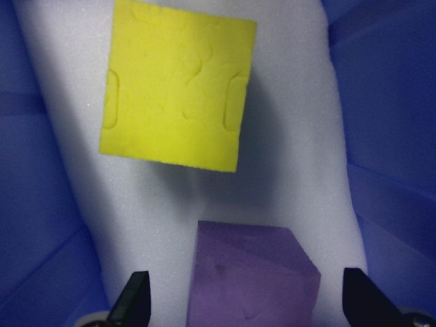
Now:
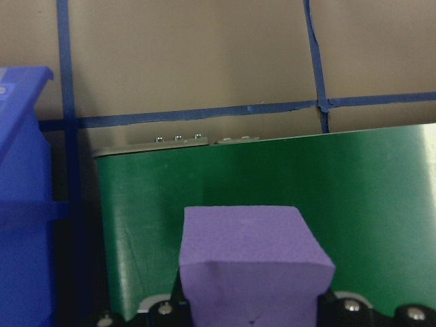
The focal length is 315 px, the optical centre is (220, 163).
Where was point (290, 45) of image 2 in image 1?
out of view
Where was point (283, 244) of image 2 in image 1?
moved
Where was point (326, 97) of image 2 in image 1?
out of view
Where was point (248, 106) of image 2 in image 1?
out of view
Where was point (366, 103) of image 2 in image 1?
out of view
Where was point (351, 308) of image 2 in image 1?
on the gripper
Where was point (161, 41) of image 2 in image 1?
out of view
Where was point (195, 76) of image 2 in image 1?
out of view
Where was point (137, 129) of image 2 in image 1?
out of view
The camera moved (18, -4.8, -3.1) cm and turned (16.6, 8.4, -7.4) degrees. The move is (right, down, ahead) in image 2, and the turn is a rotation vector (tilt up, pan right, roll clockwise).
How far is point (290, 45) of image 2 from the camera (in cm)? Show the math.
In image 1: out of view, so can't triangulate
Estimated depth ≈ 32.3 cm
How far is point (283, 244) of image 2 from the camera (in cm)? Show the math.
In image 1: it moved, so can't triangulate
Estimated depth ≈ 13.9 cm
